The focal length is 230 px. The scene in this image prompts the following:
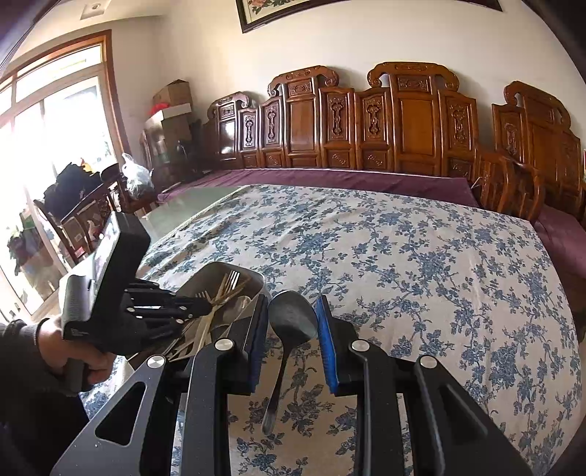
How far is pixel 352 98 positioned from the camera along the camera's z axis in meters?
1.053

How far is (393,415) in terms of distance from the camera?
0.044 meters

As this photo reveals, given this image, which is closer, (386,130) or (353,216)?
(353,216)

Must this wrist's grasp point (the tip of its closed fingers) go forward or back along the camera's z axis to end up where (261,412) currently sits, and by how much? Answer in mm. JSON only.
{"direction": "forward", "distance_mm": 61}

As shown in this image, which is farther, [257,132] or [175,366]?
[257,132]

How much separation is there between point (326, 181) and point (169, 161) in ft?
4.726

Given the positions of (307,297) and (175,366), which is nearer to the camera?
(175,366)

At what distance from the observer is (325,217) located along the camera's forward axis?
522 mm

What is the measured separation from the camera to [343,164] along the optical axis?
1238 mm

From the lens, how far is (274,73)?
123.4cm

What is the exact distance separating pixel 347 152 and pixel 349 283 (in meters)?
1.081

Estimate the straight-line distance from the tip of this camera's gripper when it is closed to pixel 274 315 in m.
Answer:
0.017

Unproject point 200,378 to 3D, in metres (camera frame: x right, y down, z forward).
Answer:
(-0.030, 0.043, 0.060)

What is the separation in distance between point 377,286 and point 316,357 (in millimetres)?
144

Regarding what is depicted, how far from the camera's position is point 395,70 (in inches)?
32.99

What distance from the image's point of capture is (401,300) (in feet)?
0.936

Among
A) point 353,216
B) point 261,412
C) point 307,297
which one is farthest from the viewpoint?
point 353,216

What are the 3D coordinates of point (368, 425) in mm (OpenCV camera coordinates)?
(20, 46, 42)

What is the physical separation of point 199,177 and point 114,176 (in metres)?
0.775

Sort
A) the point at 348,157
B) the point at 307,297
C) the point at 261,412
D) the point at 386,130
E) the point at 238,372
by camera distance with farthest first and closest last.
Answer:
the point at 348,157 → the point at 386,130 → the point at 307,297 → the point at 261,412 → the point at 238,372

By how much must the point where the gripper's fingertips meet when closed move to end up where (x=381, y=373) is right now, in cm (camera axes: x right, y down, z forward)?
(2.8, 0.5, -6.8)

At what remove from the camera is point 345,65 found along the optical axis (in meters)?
0.991

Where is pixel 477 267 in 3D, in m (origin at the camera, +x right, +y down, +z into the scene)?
(0.323, 0.036, 0.294)

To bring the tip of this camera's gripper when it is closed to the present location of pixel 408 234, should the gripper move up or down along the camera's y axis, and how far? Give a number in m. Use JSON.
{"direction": "up", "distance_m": 0.062}

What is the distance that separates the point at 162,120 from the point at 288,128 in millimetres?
1162

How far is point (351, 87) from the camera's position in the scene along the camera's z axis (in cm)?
105.8

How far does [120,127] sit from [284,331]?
97.82 inches
